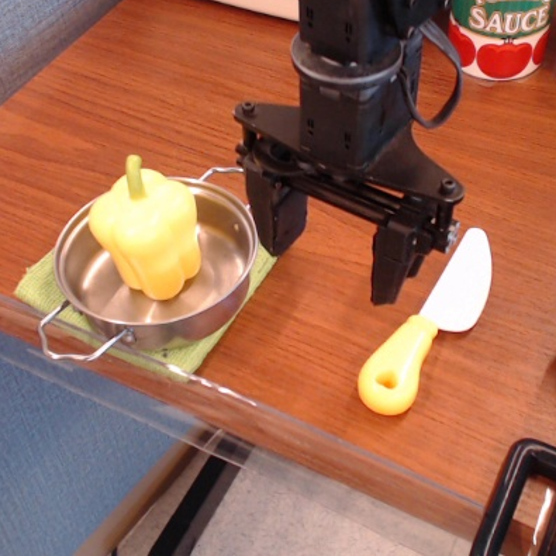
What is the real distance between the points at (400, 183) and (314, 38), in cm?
6.3
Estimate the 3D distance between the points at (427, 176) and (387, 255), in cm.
3.6
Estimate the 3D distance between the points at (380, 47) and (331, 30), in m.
0.02
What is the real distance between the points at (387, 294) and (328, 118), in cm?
8.1
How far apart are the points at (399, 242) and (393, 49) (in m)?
0.07
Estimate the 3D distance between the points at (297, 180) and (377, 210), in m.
0.04
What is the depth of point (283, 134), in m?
0.34
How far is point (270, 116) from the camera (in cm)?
35.1
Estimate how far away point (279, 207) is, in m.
0.37
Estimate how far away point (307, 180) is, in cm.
35.3
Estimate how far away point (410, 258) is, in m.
0.33
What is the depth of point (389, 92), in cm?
31.8
